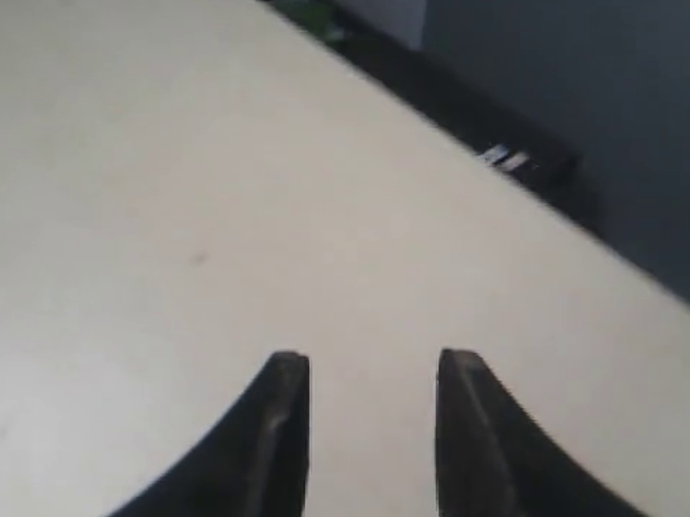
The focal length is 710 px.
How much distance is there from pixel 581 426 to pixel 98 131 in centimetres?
35.4

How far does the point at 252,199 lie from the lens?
445 mm

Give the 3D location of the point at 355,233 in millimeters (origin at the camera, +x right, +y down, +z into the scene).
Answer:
(6, -15, 428)

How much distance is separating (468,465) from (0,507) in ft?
0.92

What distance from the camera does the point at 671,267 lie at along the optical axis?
0.77m

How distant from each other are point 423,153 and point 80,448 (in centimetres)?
27.6

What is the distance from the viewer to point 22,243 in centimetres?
41.3

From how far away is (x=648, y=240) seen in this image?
78.4 cm

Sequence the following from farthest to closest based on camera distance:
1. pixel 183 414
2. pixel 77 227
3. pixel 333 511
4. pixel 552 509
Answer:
1. pixel 77 227
2. pixel 183 414
3. pixel 333 511
4. pixel 552 509

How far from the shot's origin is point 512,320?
0.39 metres

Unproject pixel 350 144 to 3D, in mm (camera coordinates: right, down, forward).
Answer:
(4, -78, 487)

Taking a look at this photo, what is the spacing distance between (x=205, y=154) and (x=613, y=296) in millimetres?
270

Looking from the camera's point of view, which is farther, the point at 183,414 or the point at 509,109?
the point at 509,109

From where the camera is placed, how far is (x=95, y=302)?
386 millimetres

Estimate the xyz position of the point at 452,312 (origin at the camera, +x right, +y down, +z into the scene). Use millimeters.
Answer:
(58, 30, 389)

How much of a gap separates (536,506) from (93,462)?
289mm

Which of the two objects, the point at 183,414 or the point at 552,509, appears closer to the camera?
the point at 552,509

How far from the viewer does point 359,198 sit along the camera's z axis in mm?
449

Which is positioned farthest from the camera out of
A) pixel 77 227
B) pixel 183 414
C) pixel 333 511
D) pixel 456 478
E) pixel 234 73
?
pixel 234 73

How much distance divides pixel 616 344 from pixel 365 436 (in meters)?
0.14

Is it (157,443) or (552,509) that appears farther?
(157,443)

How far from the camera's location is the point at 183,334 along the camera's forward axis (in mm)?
374

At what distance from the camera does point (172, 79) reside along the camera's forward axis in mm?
534
